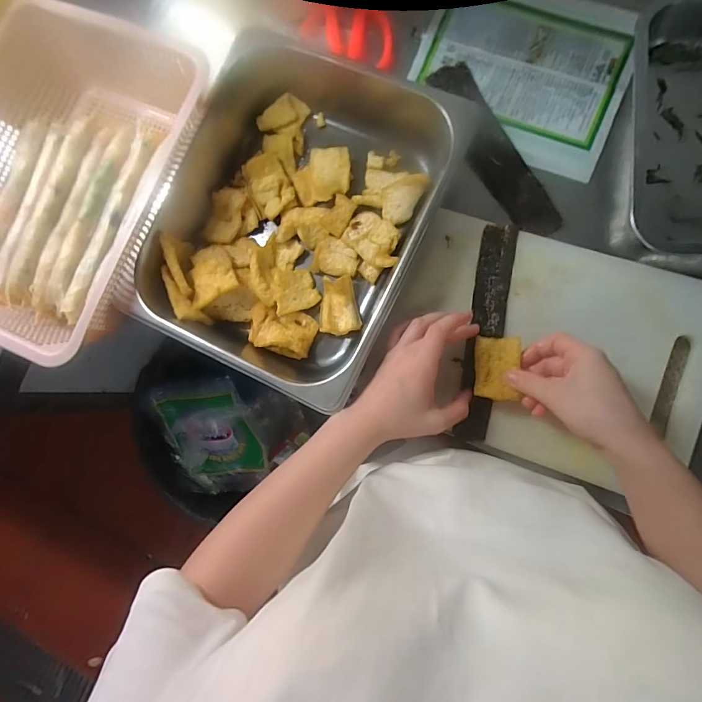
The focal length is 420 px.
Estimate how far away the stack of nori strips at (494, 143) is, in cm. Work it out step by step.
Edge pixels: (438, 68), (545, 236)
Actual span ~ 20.9 cm
Span in the image = sqrt((545 - 438)**2 + (236 - 68)**2) = 199 px
Depth = focal length * actual span / span in the image = 420 * 20.9 / 199 = 44.1 cm
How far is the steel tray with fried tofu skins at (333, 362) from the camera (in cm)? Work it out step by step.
Edge pixels: (362, 68), (226, 366)
Actual span ~ 33.5 cm
Span in the image = sqrt((362 - 226)**2 + (366 - 68)**2) = 328 px
Depth = focal length * actual span / span in the image = 420 * 33.5 / 328 = 42.9 cm
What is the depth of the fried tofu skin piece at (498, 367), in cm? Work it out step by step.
Edge pixels: (501, 338), (500, 402)
Actual span ~ 6.0 cm
Span in the image = sqrt((501 - 500)**2 + (402 - 338)**2) = 64 px
Depth = focal length * actual span / span in the image = 420 * 6.0 / 64 = 39.4 cm
